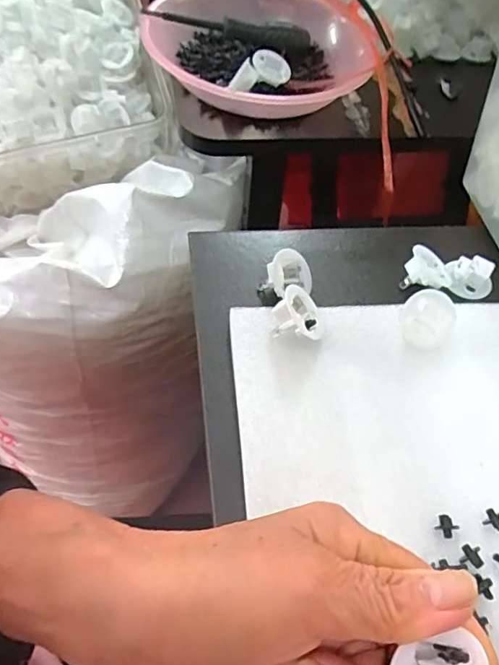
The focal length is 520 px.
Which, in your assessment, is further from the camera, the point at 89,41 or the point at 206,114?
the point at 89,41

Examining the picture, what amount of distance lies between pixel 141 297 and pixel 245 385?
252mm

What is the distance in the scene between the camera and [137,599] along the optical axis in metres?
0.16

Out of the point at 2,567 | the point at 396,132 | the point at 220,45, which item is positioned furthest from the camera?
the point at 220,45

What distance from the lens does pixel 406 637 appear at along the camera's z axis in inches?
6.24

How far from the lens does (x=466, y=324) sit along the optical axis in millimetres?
310

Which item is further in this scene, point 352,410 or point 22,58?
point 22,58

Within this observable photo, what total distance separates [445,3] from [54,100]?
0.40m

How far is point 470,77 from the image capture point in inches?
19.83

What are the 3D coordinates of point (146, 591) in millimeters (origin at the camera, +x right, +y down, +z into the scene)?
(-32, 80, 159)

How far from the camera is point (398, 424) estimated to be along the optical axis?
270mm

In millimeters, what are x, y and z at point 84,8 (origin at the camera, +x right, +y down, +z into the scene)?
(-167, -328, 561)

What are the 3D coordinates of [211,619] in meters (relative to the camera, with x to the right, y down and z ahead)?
(-0.011, 0.084, 0.149)

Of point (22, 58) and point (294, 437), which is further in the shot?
point (22, 58)

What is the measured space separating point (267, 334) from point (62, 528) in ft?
0.51

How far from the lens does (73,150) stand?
0.51 m

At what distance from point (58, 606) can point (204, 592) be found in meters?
0.05

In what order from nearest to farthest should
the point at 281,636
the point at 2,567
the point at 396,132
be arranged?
the point at 281,636, the point at 2,567, the point at 396,132

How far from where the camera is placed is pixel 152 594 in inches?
6.20

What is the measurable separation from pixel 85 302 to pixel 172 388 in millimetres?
233

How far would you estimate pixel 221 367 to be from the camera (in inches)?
11.78

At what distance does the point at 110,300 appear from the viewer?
0.50 meters

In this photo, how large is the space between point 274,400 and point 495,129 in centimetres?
25.3
